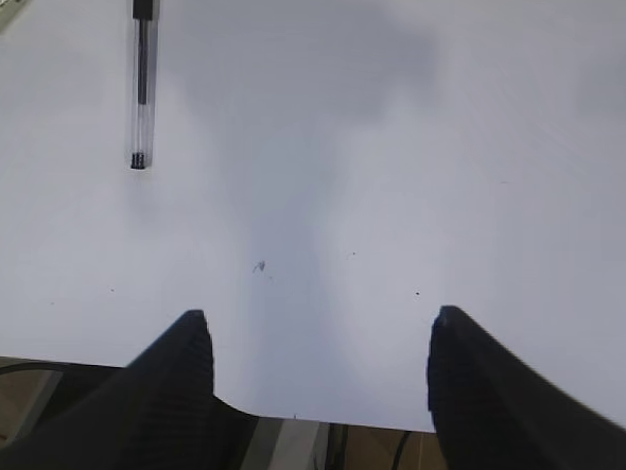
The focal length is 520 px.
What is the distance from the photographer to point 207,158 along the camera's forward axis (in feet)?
1.00

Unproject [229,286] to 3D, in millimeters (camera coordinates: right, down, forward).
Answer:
(-51, 32, 319)

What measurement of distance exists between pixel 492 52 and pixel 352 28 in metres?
0.08

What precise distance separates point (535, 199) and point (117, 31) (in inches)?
9.96

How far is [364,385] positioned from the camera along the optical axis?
32.4 centimetres

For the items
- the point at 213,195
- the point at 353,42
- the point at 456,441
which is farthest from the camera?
the point at 213,195

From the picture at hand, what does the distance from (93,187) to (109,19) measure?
96 millimetres

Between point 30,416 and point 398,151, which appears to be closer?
point 398,151

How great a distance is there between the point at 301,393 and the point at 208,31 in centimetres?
22.2

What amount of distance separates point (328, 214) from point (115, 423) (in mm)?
234

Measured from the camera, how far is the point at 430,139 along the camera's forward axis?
28.8 cm

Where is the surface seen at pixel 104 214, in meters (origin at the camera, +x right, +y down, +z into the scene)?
(-0.125, -0.012, 0.317)

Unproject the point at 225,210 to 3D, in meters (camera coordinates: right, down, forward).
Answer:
(-0.052, -0.015, 0.309)

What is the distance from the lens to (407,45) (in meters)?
0.28

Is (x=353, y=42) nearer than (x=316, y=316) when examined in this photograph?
Yes

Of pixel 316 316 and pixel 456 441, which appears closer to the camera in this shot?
pixel 456 441

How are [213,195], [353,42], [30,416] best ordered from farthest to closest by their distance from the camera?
1. [30,416]
2. [213,195]
3. [353,42]

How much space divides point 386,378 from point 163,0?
254mm

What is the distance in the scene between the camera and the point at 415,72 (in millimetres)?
282

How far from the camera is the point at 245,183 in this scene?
0.999 ft

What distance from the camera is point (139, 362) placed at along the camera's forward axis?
0.09 metres

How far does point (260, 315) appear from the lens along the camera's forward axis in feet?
1.05

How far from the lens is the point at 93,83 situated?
0.30m
